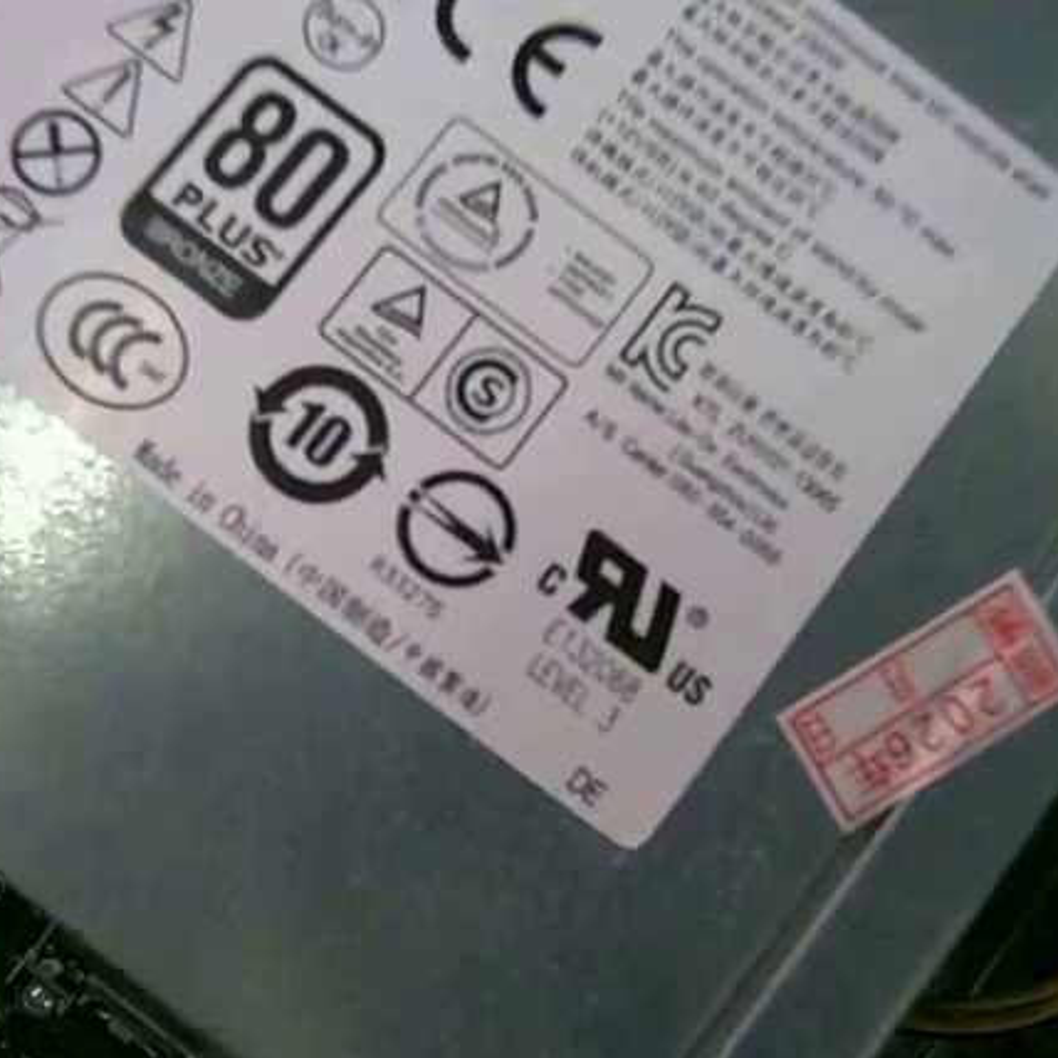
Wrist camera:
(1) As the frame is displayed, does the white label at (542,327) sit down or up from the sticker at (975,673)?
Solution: up
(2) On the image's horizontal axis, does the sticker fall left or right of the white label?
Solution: right
